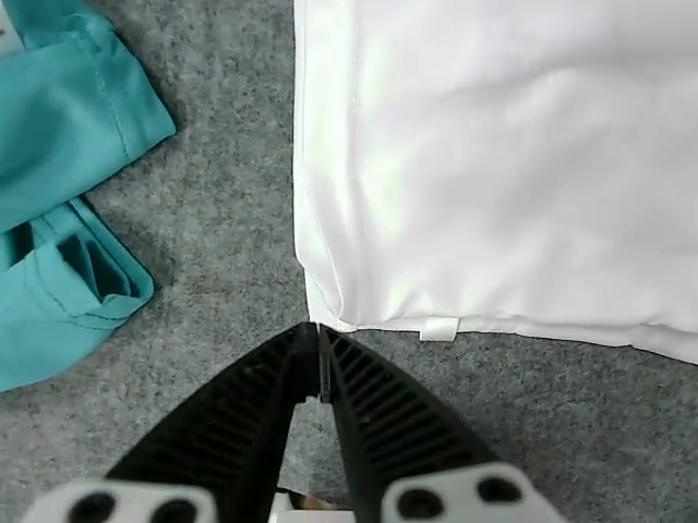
The surface at (57, 83) or the teal shirt at pixel (65, 217): which one is nearer the camera? -> the surface at (57, 83)
If I'm looking through this camera, how far away is the surface at (449, 155), in millimetres? -> 181 mm
depth check: the surface at (376, 405) vs the surface at (579, 181), which is farther -> the surface at (579, 181)
Depth reading at the surface at (501, 150), in millimetres? -> 179 mm
If I drew a straight line from the teal shirt at pixel (65, 217) to the surface at (376, 405), how long would it be, in millimetres? -> 154 mm
From the surface at (501, 150), how far is the surface at (591, 329), in millimetres? -> 82 mm
Tell me how far into the scene the surface at (608, 16) sits, measured from the camera. I need it in millimetres. -> 166 mm
Is the surface at (591, 329) in excess of 300 mm from the lens? -> no
